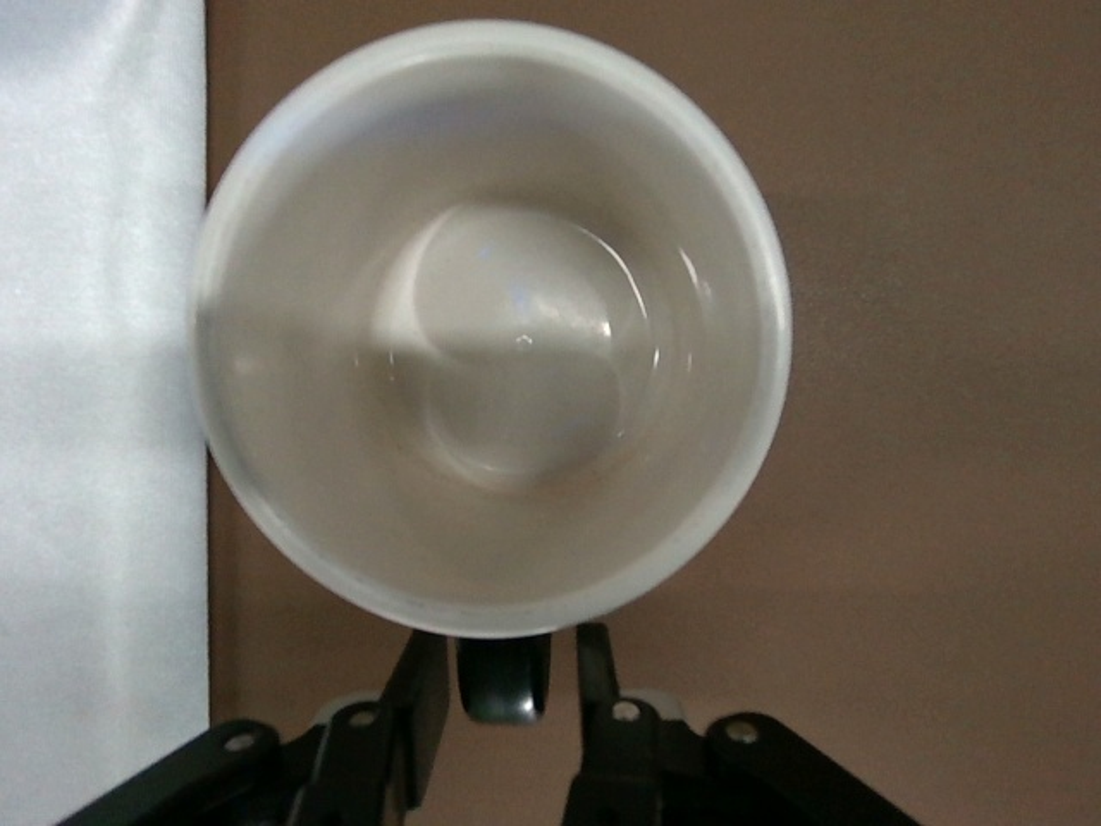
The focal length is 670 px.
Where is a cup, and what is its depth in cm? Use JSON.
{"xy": [491, 314], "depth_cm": 18.0}
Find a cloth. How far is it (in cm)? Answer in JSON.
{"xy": [100, 78], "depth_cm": 18.6}
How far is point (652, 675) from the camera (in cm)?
21.0
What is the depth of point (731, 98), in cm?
19.4
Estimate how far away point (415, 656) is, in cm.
14.2
